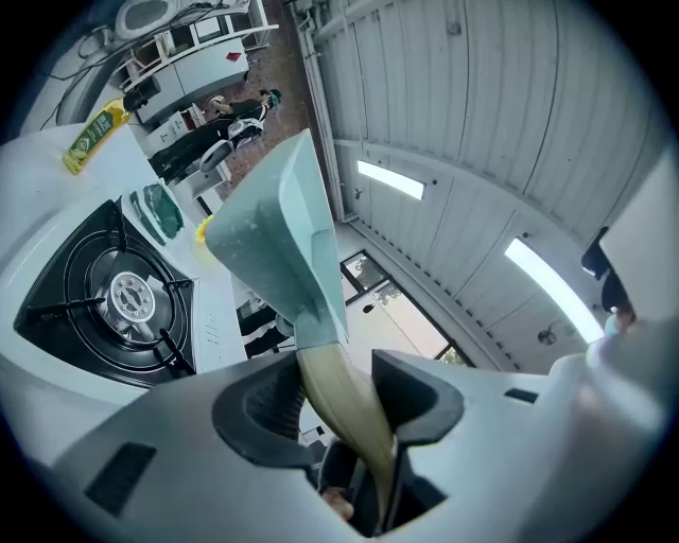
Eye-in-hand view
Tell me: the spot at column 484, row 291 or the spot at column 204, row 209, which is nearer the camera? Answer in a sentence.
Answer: Between the spot at column 484, row 291 and the spot at column 204, row 209, the one that comes first in depth is the spot at column 484, row 291.
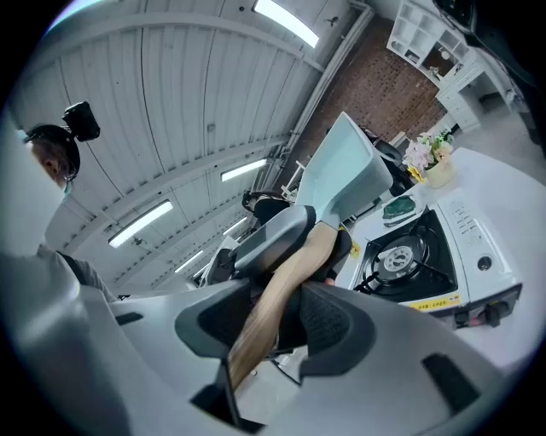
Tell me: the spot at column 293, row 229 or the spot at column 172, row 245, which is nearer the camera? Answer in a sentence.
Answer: Between the spot at column 293, row 229 and the spot at column 172, row 245, the one that comes first in depth is the spot at column 293, row 229.
